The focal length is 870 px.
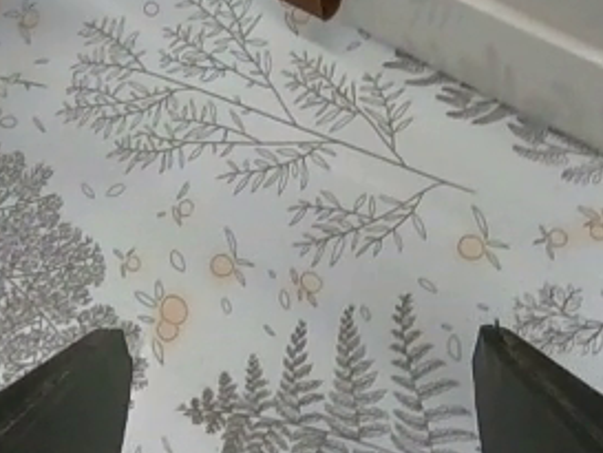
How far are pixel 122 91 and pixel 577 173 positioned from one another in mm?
172

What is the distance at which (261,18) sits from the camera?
325 mm

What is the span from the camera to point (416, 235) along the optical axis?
0.29 m

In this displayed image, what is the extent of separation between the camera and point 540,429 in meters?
0.11

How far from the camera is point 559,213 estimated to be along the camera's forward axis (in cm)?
27.9

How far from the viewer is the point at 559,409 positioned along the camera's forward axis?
0.341 ft

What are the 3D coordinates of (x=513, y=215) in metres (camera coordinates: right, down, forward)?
(0.069, -0.004, 0.283)

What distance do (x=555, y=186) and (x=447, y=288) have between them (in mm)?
48

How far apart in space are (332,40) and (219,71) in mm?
44

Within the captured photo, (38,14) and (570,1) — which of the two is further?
(38,14)

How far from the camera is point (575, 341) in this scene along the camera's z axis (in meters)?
0.27

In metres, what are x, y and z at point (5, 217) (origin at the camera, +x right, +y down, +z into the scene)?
(-0.117, -0.003, 0.343)

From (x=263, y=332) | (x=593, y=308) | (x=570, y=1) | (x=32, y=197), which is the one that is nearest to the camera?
(x=570, y=1)

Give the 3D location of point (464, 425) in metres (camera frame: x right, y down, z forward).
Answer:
(0.052, 0.064, 0.276)

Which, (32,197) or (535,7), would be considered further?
(32,197)

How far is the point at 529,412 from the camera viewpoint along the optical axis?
0.12 metres

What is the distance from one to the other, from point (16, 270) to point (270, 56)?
128mm

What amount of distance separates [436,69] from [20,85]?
0.17 meters

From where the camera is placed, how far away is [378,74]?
1.007 ft

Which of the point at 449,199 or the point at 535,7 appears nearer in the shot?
the point at 535,7

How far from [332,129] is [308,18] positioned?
0.04 meters

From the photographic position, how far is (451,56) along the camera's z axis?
275 millimetres

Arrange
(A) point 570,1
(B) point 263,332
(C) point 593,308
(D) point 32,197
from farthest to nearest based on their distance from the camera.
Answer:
(D) point 32,197 > (B) point 263,332 > (C) point 593,308 > (A) point 570,1
